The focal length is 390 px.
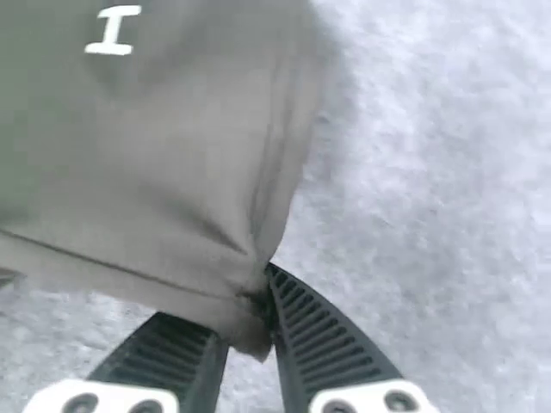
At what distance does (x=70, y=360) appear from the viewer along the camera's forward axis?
0.196 m

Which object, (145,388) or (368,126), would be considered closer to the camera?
(145,388)

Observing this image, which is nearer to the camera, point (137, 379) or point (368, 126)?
point (137, 379)

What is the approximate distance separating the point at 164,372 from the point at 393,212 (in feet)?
0.525

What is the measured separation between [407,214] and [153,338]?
0.161 m

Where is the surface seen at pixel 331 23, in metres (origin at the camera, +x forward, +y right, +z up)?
(0.189, 0.023, 0.089)

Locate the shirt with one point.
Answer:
(156, 164)

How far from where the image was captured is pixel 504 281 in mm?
233

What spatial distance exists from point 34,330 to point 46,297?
0.74 inches

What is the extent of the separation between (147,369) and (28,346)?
0.152 m

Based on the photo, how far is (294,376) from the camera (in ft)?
0.285

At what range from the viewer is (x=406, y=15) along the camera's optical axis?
7.67 inches

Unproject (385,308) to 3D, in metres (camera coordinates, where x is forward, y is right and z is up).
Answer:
(0.221, 0.058, -0.058)

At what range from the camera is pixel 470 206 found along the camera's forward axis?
0.724 ft

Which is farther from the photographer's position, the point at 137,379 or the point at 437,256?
the point at 437,256

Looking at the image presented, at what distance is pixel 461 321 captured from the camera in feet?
0.760

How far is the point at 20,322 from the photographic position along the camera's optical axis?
18.9cm

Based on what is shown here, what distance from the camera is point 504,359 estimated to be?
0.791 ft
